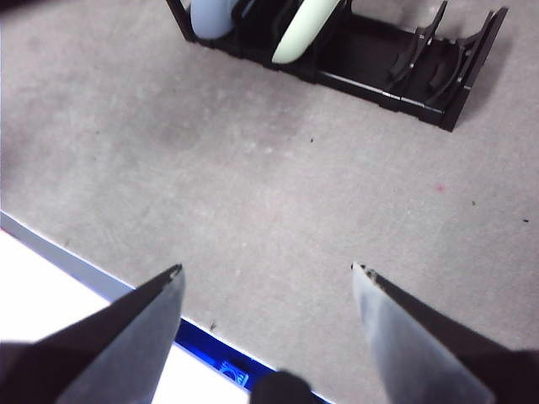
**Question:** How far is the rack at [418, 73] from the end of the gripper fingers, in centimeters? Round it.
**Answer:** Around 42cm

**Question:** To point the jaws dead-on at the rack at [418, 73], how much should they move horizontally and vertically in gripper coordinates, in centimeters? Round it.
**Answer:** Right: 18cm, up: 5cm

